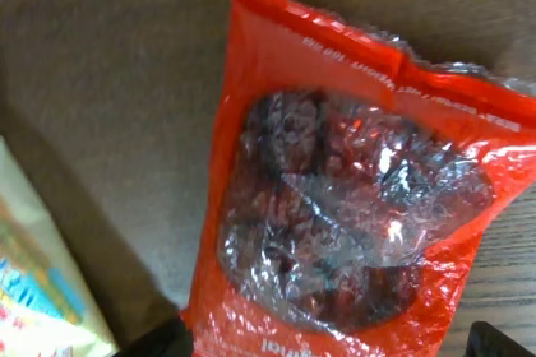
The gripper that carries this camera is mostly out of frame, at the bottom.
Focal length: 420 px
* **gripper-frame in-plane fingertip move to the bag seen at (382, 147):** right 2 cm; up 3 cm
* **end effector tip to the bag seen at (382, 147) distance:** 5 cm
